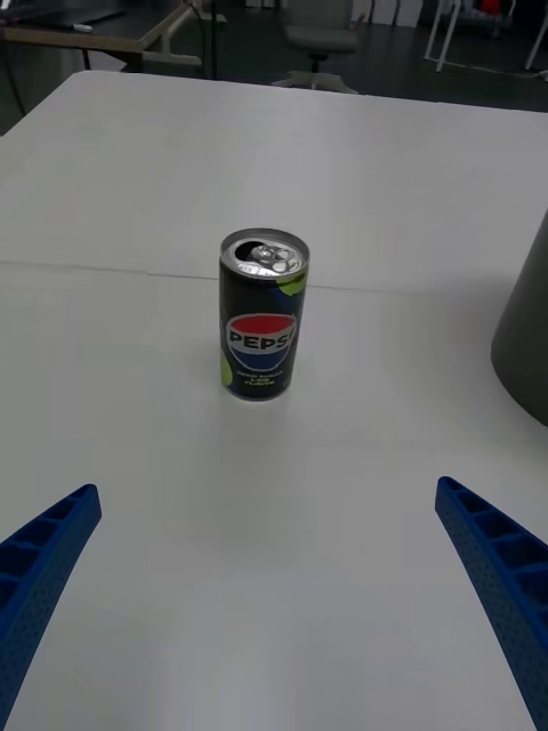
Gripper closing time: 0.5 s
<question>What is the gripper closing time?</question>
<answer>0.5 s</answer>
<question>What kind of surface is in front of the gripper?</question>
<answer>It is a smooth white tabletop.</answer>
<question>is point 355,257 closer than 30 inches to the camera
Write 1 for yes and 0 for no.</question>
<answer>1</answer>
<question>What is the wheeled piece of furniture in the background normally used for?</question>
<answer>Sitting on</answer>
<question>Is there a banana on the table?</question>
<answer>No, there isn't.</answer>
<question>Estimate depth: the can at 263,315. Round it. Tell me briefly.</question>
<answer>Approximately 10 inches.</answer>
